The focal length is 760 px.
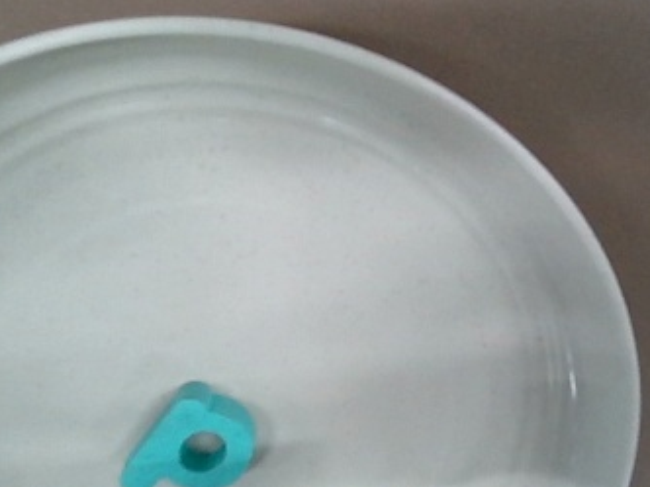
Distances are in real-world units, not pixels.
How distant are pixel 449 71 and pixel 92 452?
0.13m

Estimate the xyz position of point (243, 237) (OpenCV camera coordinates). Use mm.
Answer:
(-18, -1, 174)

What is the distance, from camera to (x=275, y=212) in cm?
17.3

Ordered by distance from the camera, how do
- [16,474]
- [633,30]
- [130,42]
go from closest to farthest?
[130,42]
[633,30]
[16,474]

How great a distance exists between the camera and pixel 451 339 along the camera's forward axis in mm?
184

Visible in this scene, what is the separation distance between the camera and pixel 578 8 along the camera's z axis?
166mm

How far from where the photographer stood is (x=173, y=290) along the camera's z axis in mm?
178

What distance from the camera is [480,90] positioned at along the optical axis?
171mm

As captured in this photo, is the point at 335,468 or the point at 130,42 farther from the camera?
the point at 335,468

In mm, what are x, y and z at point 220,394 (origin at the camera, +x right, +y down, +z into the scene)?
(-25, 37, 187)

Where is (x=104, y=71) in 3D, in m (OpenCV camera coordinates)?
(-0.042, -0.033, 0.151)

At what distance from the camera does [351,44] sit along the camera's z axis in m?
0.17

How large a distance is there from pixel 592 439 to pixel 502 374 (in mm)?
27

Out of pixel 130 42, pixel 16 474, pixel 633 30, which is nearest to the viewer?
pixel 130 42

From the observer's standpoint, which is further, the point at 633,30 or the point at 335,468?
the point at 335,468

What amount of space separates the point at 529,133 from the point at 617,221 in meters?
0.03

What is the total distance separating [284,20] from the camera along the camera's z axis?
165 millimetres

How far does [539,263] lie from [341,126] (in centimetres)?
5.4

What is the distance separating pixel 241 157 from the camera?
0.17 m

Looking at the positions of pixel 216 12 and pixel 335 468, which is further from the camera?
pixel 335 468

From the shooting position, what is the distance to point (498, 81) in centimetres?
17.0

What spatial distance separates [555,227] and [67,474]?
133 mm

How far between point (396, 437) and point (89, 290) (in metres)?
0.08
